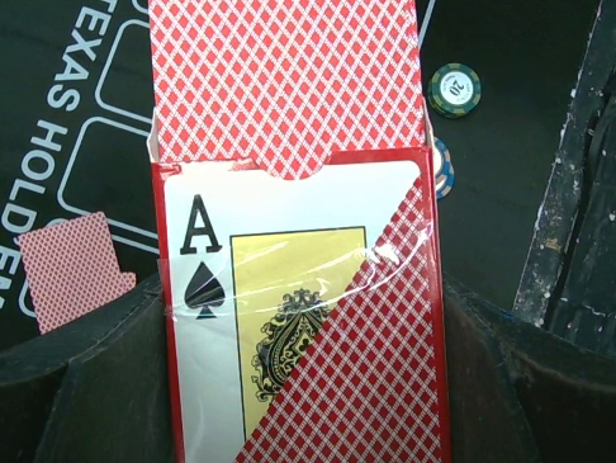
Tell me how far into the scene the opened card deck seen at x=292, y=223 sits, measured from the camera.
4.4 inches.
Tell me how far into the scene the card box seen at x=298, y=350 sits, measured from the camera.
4.4 inches.
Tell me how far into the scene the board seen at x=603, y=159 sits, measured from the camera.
15.6 inches.
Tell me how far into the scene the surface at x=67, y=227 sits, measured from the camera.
14.1 inches.
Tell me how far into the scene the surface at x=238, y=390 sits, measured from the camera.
2.6 inches.
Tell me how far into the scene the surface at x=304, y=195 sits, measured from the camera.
4.5 inches.
